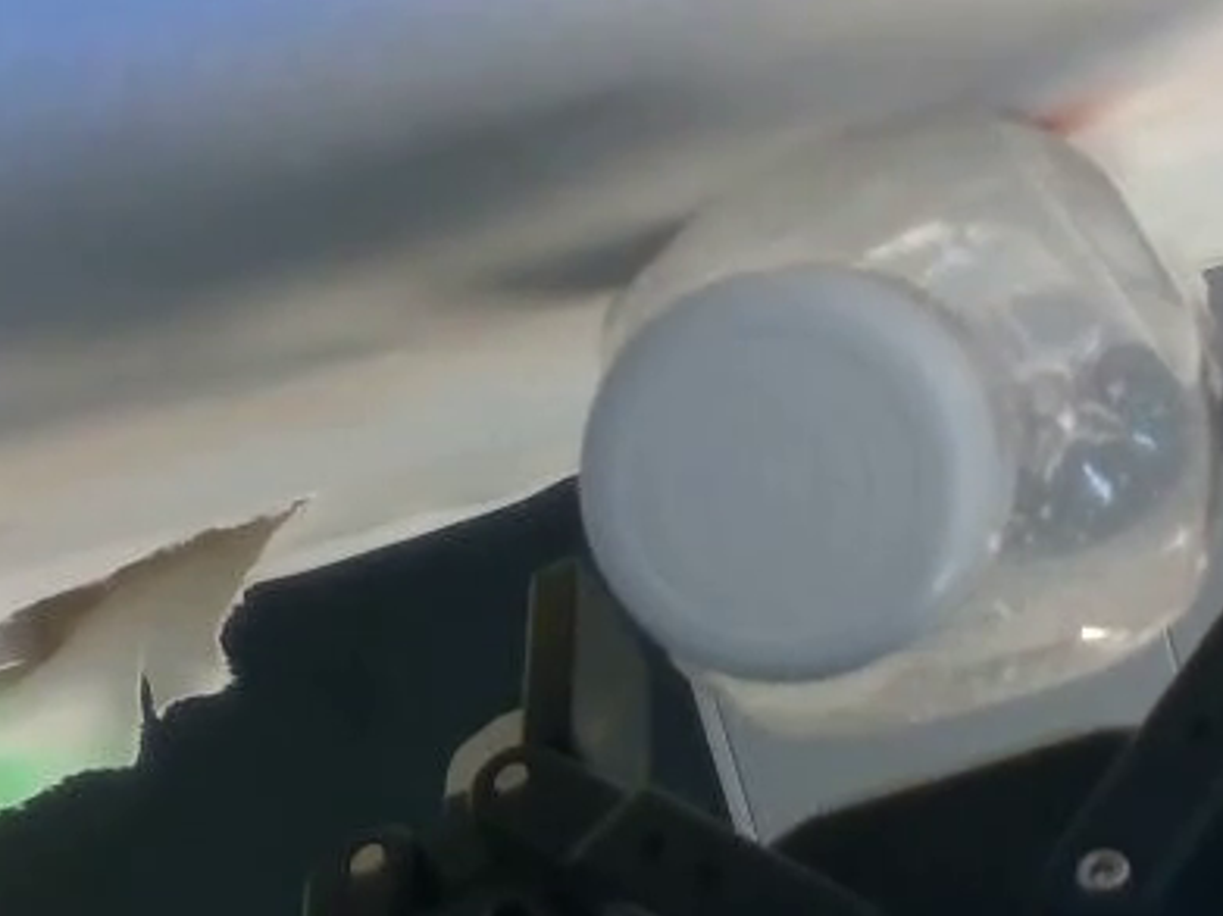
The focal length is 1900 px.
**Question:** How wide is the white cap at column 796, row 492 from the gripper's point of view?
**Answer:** 1.3 inches

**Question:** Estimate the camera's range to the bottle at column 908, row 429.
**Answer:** 5.5 inches

